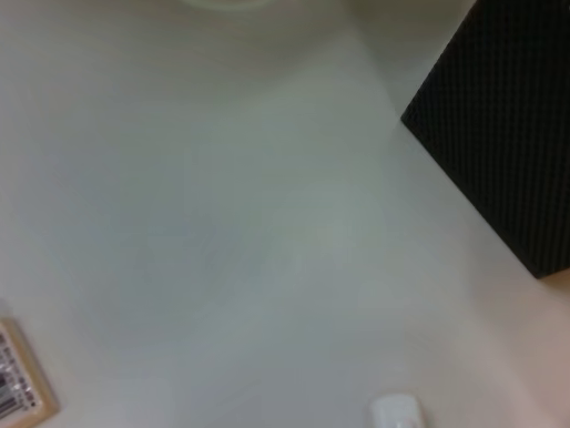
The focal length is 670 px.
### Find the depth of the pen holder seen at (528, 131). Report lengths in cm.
I'd estimate 17.9 centimeters.

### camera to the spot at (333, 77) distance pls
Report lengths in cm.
It's 23.7 centimeters away.

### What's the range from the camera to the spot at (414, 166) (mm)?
The depth is 230 millimeters.

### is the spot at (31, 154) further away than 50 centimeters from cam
no

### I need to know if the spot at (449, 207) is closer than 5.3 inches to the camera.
no

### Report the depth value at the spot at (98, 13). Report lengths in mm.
Looks like 236 millimeters.

